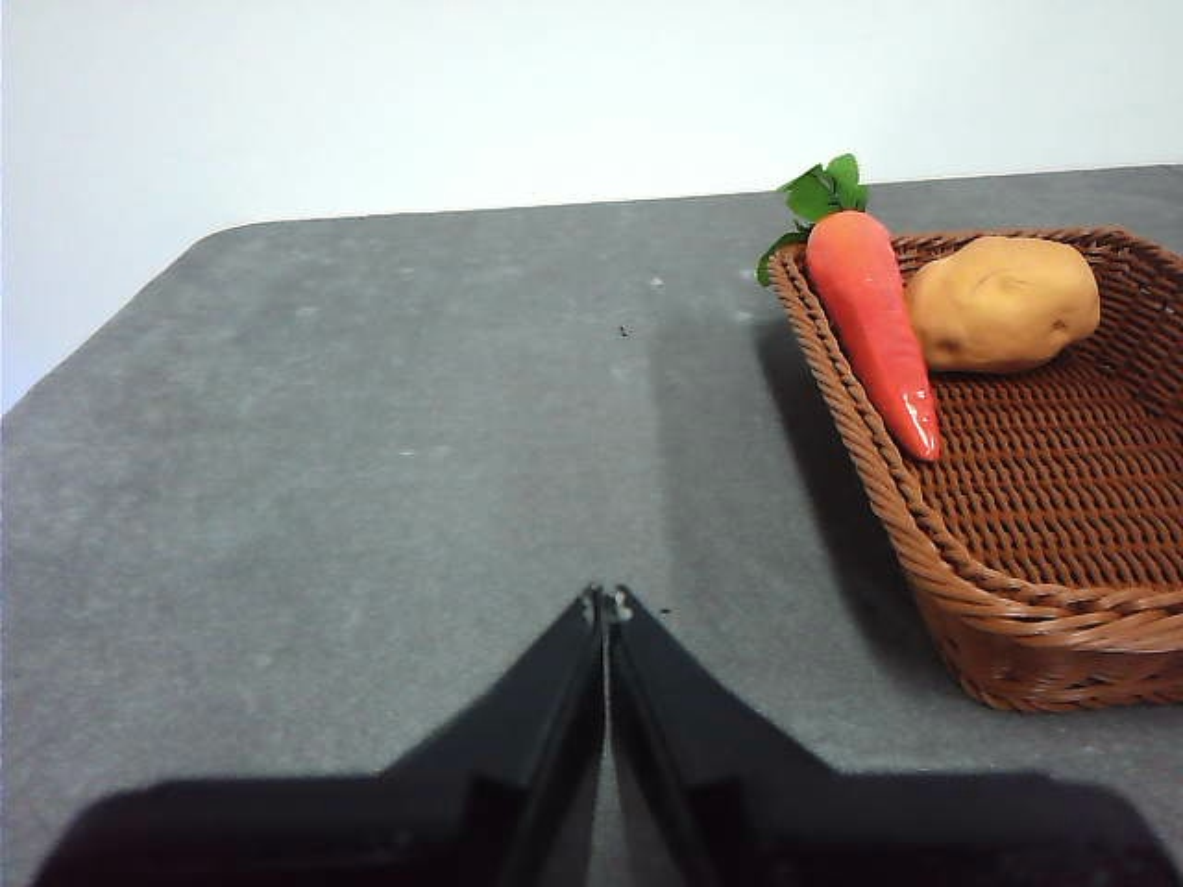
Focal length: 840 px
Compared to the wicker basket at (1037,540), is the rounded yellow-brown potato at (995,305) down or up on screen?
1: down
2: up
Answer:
2
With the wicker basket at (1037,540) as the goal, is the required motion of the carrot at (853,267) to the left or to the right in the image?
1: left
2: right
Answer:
2
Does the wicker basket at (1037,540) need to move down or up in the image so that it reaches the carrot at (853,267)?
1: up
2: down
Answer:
1
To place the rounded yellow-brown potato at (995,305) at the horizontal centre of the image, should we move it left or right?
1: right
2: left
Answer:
2
